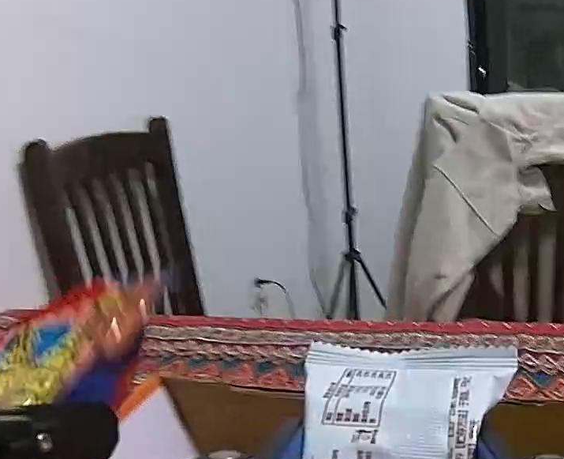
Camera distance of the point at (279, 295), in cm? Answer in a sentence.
It's roughly 170 centimetres from the lens.
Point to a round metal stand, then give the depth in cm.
I don't see any round metal stand in this image.
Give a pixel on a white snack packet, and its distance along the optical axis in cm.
(395, 458), 12 centimetres
